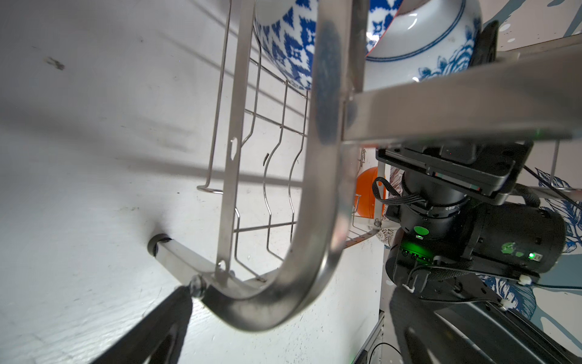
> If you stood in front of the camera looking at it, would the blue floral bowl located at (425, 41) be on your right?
no
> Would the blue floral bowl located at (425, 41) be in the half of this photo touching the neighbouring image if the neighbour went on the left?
no
